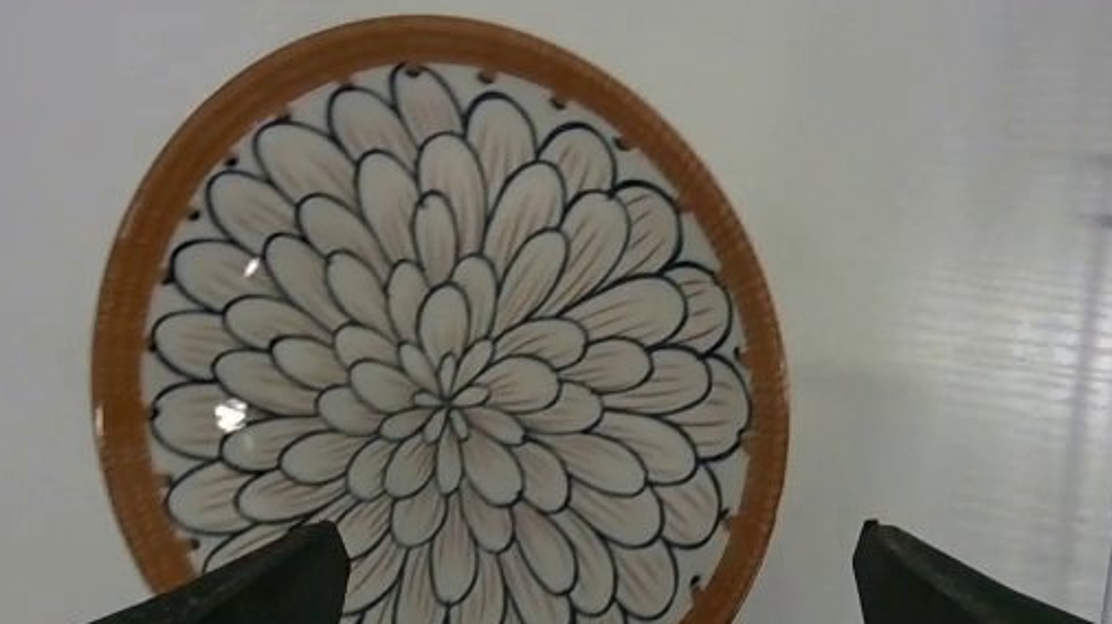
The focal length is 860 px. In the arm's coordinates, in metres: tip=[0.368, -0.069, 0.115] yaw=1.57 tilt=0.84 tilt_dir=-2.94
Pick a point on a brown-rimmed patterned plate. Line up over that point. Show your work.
Brown-rimmed patterned plate: pixel (434, 302)
Going straight down, the gripper lands at: (678, 485)
Error right in the picture ~ -0.074 m
Error up in the picture ~ 0.052 m
Picture right, in the arm's axes = (cos(yaw), sin(yaw)) = (cos(1.57), sin(1.57)) = (0.001, 1.000)
Picture up, in the arm's axes = (-sin(yaw), cos(yaw)) = (-1.000, 0.001)
Move = error right * picture right + error up * picture up = -0.074 * (0.001, 1.000) + 0.052 * (-1.000, 0.001) = (-0.052, -0.074) m
New position = tip + move = (0.368, -0.069) + (-0.052, -0.074) = (0.316, -0.143) m
Length of the move = sqrt((-0.052)**2 + (-0.074)**2) = 0.090 m
Lined up before the move (within 0.02 m)? 0.090 >= 0.02, so no
